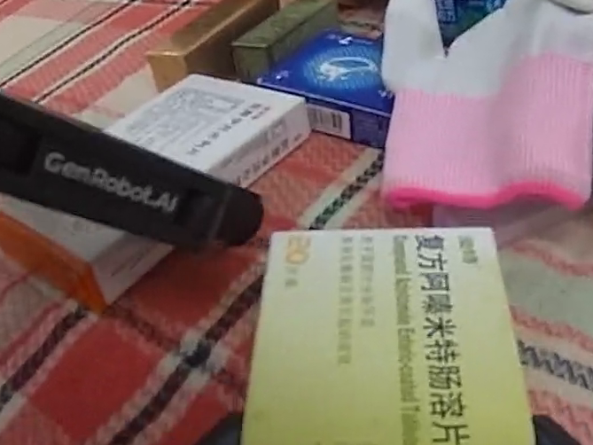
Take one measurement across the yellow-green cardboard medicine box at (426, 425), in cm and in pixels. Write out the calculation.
Real size ≈ 5.9 cm
Edges: (243, 428), (532, 424)
Size in the image = √((532 − 243)² + (428 − 424)²) = 289 px
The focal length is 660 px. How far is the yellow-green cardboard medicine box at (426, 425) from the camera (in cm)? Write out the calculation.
Distance from the camera = focal length × real size ÷ size in the image = 660 × 5.9 ÷ 289 = 13.5 cm
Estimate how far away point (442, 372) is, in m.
0.140
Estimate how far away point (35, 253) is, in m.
0.203
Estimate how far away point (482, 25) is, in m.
0.261
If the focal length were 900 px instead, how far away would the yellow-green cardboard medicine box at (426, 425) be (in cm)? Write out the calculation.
Distance from the camera = focal length × real size ÷ size in the image = 900 × 5.9 ÷ 289 = 18.4 cm
